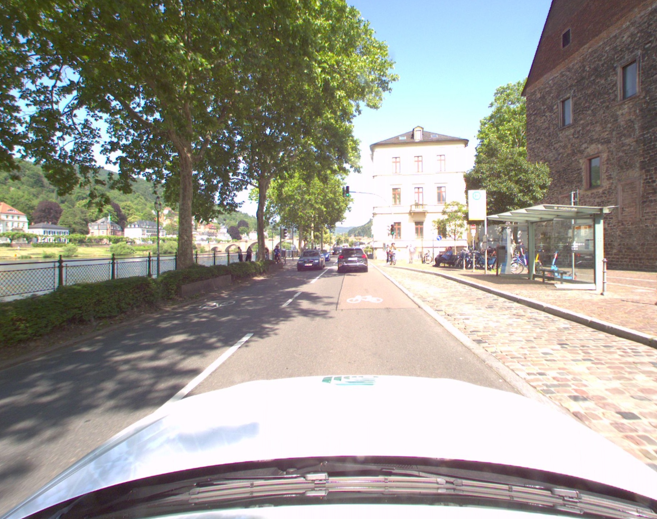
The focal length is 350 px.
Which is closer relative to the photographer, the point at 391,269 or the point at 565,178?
the point at 391,269

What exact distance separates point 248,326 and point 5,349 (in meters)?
3.83

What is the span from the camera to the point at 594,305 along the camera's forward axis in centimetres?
688

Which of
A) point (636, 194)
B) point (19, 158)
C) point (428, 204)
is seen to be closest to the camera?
point (19, 158)

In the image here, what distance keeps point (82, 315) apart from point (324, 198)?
3954 cm

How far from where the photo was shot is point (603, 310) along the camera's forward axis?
6.50 metres

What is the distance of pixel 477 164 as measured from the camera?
54.8ft

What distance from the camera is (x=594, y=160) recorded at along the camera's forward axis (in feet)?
70.4

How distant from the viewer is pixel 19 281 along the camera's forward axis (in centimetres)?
1076

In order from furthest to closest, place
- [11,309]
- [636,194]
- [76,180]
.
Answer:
1. [636,194]
2. [76,180]
3. [11,309]

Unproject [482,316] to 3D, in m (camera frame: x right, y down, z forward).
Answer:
(3.13, 1.13, 6.96)

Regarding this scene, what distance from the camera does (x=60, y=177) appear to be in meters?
15.0

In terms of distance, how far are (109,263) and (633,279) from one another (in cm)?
2111

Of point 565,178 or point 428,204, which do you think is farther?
point 428,204

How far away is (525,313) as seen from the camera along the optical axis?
23.6 feet

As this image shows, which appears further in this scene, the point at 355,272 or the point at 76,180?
the point at 355,272

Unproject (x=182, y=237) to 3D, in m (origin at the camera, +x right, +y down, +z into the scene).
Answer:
(-5.60, -0.86, 13.72)

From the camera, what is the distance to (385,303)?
9228mm

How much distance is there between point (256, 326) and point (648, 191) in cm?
2177

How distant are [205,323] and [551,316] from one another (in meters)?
7.07

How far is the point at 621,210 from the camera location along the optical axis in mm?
19113

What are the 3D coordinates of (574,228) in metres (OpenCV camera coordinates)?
(7.69, -0.95, 10.48)

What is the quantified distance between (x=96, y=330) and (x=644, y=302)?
454 inches
